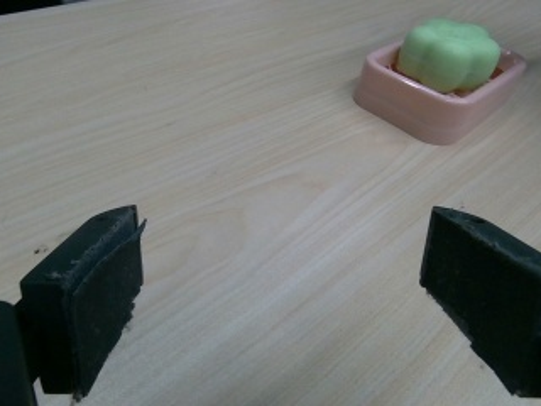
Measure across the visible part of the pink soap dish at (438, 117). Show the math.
True size ≈ 12.2 cm
Opposite edges: (356, 89), (506, 99)
Size in the image = sqrt((506 - 356)^2 + (99 - 89)^2) = 150 px
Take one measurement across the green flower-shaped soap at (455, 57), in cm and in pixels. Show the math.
True size ≈ 6.5 cm
Opposite edges: (407, 36), (491, 73)
Size in the image = sqrt((491 - 407)^2 + (73 - 36)^2) = 92 px
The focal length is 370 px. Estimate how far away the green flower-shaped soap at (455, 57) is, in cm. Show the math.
Depth = focal length * true size / size in the image = 370 * 6.5 / 92 = 26.1 cm
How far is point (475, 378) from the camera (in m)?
0.156
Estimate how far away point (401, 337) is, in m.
0.166
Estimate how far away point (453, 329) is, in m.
0.170
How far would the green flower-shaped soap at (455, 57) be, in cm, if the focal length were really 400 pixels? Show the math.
Depth = focal length * true size / size in the image = 400 * 6.5 / 92 = 28.3 cm
